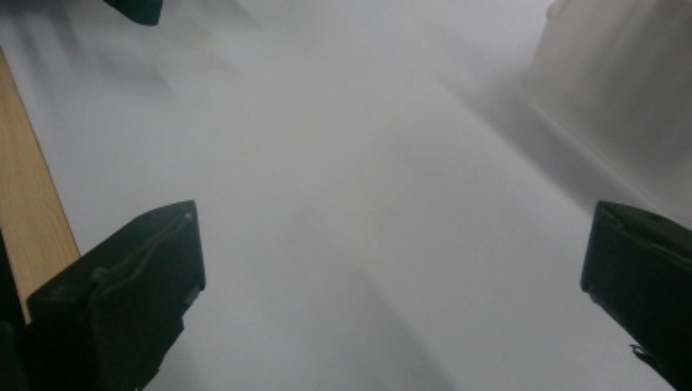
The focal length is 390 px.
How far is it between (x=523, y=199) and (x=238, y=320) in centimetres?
15.2

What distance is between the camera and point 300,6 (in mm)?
295

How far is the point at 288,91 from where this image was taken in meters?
0.242

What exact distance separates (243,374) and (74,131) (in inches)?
6.61

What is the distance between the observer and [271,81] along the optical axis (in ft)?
0.809

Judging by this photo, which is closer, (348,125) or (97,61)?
(348,125)

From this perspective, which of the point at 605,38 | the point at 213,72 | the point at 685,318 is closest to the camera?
the point at 685,318

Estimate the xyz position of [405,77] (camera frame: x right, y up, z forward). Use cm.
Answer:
(3.9, 7.7, 25.3)

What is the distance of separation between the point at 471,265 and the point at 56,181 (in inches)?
8.34

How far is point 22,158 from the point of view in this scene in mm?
210

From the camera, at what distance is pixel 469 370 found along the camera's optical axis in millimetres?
155

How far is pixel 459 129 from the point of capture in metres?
0.228

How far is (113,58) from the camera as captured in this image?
255 mm

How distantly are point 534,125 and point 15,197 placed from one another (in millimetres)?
284

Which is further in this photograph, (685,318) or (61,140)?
(61,140)

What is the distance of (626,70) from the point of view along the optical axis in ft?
0.575

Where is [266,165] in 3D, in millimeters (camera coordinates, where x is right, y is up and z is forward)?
(-42, 16, 210)

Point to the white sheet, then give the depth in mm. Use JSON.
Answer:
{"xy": [337, 156], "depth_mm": 214}
